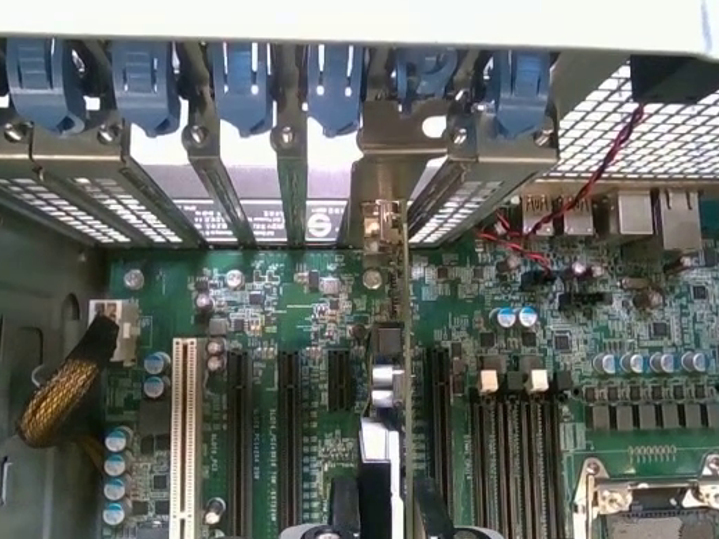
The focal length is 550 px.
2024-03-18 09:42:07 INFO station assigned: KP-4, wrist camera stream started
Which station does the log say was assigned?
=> Station KP-4
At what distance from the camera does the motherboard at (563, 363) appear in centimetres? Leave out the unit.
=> 23.9
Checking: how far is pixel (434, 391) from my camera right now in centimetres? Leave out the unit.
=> 22.5
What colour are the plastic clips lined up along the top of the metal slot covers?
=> The plastic clips are blue.
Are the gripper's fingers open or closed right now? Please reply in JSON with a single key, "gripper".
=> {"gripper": "closed"}
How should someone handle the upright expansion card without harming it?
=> Hold it by its edges and keep it straight in line with its slot, without touching the components.
